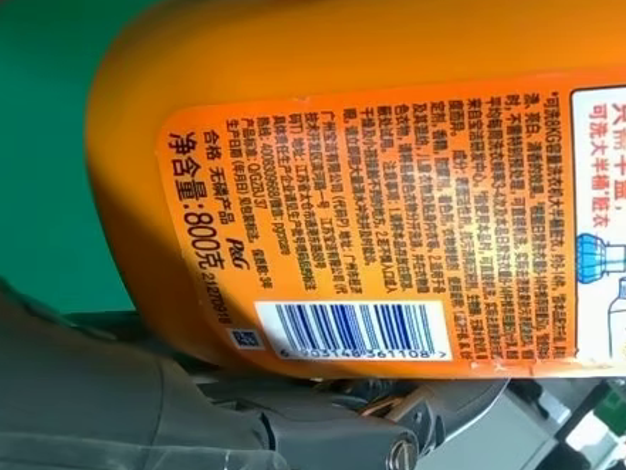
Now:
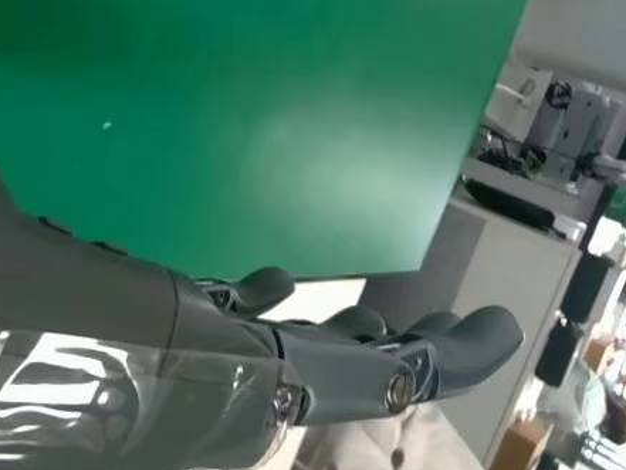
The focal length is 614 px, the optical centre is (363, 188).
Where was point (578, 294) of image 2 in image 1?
out of view
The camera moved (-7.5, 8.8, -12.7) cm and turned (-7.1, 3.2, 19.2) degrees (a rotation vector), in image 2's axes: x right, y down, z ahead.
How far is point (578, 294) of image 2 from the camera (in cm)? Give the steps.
Same point in image 1: out of view, so can't triangulate
Depth ≈ 187.8 cm
